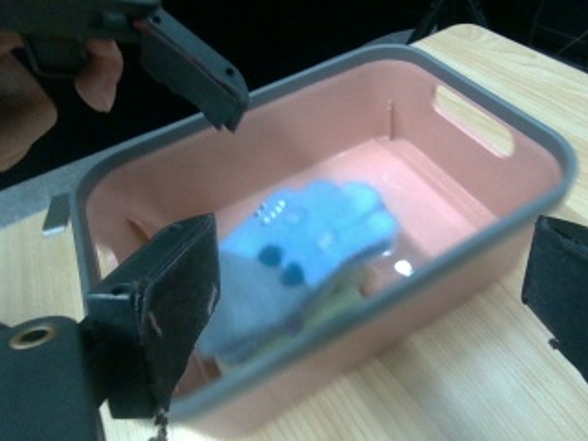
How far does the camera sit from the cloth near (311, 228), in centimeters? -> The depth is 22.6 cm.
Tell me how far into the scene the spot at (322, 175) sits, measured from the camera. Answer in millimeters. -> Estimated at 355 mm.
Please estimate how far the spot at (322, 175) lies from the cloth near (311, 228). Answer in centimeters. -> Approximately 13.7 cm.
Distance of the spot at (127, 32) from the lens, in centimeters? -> Approximately 13.4 cm.
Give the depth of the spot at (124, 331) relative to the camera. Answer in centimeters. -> Around 6.4 cm.
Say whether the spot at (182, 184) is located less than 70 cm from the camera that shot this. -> yes
